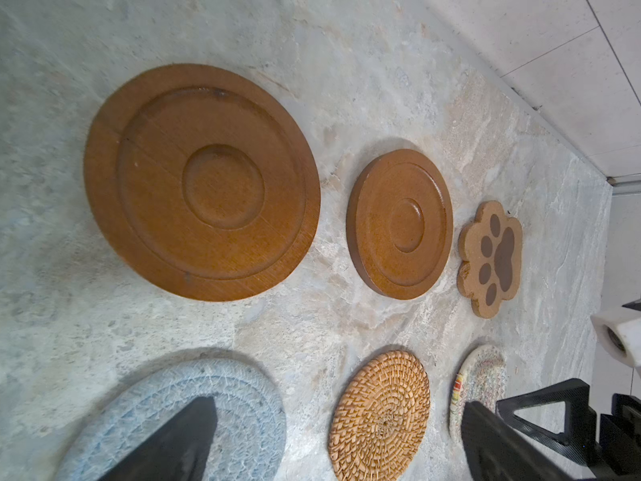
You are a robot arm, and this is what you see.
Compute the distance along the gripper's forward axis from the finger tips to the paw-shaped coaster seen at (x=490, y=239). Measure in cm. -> Something like 20.2 cm.
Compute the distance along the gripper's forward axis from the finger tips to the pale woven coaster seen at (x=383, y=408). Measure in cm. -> Something like 8.2 cm.
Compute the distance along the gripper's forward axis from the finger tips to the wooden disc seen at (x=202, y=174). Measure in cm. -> Something like 7.9 cm.
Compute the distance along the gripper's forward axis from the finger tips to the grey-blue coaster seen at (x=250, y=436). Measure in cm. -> Something like 3.7 cm.
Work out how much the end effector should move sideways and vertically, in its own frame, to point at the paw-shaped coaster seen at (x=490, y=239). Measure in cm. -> You'd move 16.4 cm to the right and 2.8 cm down.
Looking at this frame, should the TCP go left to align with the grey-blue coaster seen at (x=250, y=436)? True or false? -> True
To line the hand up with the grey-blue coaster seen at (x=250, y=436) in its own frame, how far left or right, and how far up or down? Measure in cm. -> To line the gripper up with the grey-blue coaster seen at (x=250, y=436) in its own frame, it should move 5.2 cm to the left and 7.2 cm down.
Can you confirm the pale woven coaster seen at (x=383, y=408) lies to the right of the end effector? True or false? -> True
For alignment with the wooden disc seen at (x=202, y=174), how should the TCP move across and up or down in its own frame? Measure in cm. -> To center the wooden disc seen at (x=202, y=174) on the tool axis, the gripper moves 6.8 cm to the left and 6.1 cm up.
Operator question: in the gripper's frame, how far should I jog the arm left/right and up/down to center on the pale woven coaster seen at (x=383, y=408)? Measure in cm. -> In the gripper's own frame, pointing the fingers straight at the pale woven coaster seen at (x=383, y=408) calls for a shift of 3.7 cm to the right and 11.4 cm down.
